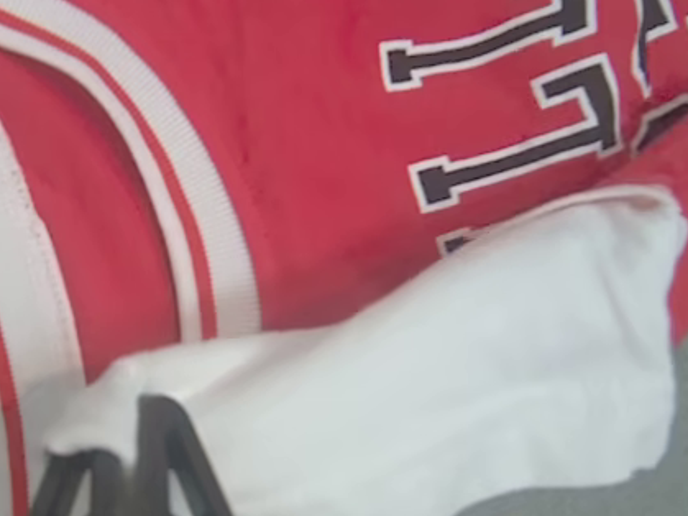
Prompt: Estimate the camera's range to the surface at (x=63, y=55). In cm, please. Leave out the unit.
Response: 16.2

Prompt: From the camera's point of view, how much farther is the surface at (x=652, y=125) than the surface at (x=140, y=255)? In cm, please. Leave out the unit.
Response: 9.0

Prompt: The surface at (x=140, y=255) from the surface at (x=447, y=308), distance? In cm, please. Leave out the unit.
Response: 6.6

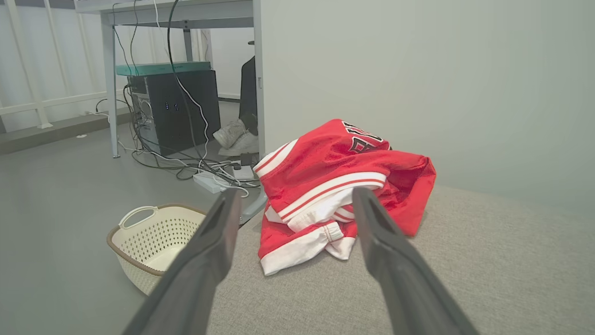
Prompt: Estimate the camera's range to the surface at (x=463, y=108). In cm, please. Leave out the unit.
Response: 68.2

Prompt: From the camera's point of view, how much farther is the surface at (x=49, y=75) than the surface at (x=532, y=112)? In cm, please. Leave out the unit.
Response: 109.7

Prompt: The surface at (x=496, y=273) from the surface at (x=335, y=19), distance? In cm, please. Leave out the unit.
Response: 68.4

